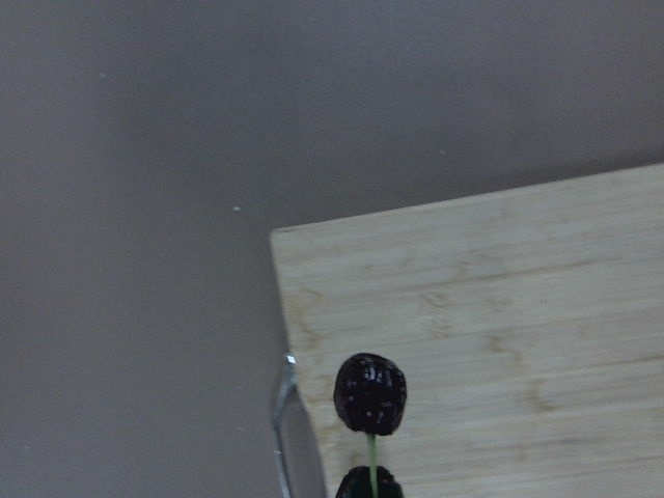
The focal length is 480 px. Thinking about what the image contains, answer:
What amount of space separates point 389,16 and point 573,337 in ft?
0.611

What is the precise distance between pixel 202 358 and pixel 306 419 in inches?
2.62

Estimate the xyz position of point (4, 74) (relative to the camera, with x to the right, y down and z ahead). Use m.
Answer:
(-0.185, -0.098, 0.269)

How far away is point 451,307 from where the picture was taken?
240 mm

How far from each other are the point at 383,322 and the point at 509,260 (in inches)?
2.74

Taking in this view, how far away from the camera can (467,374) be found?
24.0 cm

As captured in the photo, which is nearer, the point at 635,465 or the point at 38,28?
the point at 635,465

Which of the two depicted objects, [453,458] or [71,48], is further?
[71,48]

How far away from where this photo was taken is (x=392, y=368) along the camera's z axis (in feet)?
0.528

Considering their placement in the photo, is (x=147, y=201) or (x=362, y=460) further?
(x=147, y=201)

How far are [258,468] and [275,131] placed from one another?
7.29 inches

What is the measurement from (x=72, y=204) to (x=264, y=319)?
0.127m

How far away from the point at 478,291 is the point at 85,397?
227 millimetres

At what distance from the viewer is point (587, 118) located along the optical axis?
0.244 metres

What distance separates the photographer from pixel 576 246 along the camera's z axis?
9.22 inches

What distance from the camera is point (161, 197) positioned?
0.875 feet

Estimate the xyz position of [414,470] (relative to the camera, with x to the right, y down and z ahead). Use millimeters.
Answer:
(41, 113, 243)

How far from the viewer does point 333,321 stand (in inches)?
9.65

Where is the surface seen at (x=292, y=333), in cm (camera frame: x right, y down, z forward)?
(-2.1, 4.4, 24.8)

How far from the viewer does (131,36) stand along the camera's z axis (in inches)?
10.36

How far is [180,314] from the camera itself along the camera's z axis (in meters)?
0.268
